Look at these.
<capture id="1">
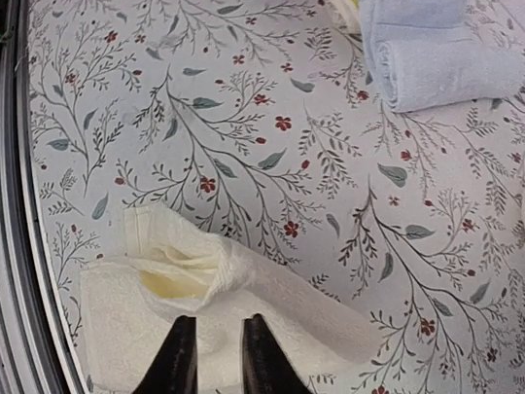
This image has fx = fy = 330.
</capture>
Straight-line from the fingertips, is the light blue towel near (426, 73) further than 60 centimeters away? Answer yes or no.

no

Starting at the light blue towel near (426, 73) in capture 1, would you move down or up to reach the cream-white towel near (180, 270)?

down

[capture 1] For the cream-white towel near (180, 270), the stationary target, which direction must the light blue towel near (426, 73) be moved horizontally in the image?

left

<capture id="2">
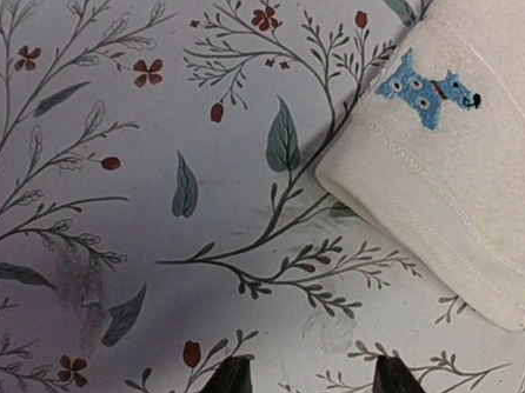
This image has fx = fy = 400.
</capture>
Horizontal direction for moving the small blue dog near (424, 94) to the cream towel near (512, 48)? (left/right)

right

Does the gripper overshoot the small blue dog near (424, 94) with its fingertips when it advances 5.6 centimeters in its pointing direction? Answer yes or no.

no

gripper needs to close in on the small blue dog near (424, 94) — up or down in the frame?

up

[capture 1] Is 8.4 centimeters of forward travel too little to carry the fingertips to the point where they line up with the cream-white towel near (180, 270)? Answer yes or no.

yes

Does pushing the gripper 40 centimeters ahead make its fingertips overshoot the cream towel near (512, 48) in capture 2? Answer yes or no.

yes

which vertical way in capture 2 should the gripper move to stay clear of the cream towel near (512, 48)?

down

